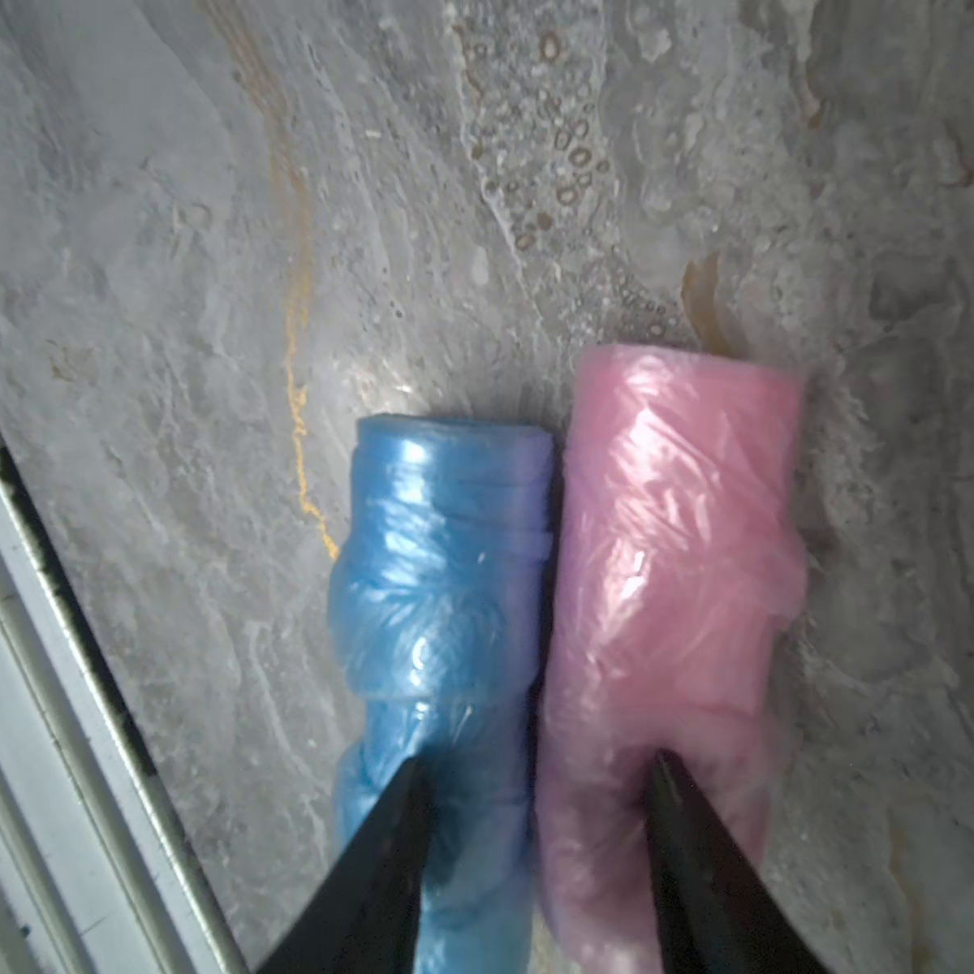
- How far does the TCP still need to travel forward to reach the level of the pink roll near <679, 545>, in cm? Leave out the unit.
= 1.3
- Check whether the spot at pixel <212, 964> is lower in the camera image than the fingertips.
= yes
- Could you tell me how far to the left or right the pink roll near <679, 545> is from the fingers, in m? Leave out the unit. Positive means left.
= -0.021
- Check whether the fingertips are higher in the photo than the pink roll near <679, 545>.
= no
